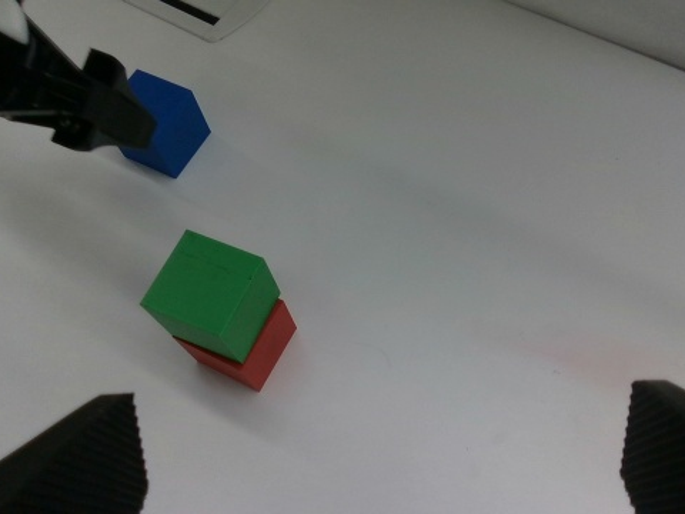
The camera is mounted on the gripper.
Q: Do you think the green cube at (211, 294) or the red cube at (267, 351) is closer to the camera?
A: green cube
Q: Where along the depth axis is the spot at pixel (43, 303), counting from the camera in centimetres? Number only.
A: 46
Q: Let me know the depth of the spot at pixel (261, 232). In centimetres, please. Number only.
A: 47
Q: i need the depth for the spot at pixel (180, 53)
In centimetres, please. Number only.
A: 55
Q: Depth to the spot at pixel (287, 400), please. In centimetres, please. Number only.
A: 41
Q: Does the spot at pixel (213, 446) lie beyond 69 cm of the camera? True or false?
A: false
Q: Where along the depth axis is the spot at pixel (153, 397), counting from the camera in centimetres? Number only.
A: 42
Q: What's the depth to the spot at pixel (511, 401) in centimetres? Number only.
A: 40
